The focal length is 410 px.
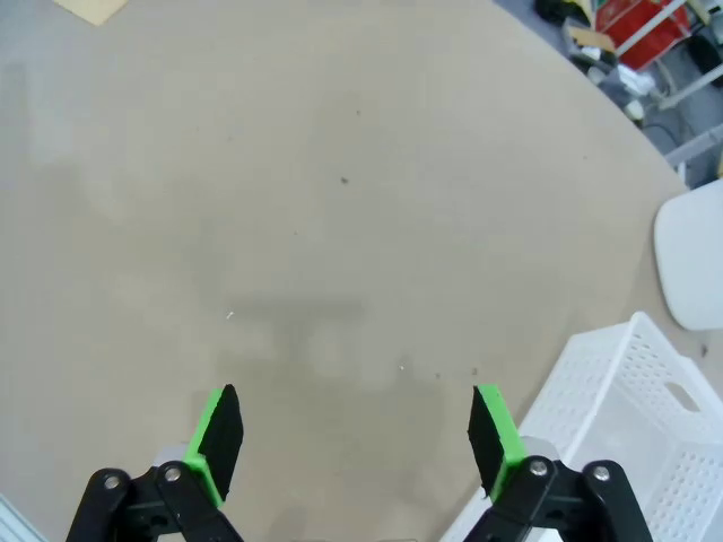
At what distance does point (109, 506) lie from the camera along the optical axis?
0.072 meters

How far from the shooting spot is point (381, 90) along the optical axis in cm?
27.8

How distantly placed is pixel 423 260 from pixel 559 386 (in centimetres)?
12.7

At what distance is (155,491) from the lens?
3.28 inches

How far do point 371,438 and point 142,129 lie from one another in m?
0.259

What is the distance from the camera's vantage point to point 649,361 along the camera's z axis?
0.231m

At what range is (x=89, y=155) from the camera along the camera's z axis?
0.234 meters

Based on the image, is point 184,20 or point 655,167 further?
point 655,167

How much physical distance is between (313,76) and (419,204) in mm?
122

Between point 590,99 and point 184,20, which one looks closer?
point 184,20

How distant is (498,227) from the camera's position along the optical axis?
28.0cm

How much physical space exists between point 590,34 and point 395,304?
1928 mm

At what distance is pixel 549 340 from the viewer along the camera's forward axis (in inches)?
10.87

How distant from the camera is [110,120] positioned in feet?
0.784

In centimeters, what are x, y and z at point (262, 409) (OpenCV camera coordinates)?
(-6.0, 7.8, 23.5)

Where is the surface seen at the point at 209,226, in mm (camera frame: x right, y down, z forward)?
(-96, -34, 244)

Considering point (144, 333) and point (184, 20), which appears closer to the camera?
point (144, 333)

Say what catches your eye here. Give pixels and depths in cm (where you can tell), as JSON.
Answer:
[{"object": "white mesh basket", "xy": [633, 408]}, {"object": "table", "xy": [340, 169], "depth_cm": 26.4}]
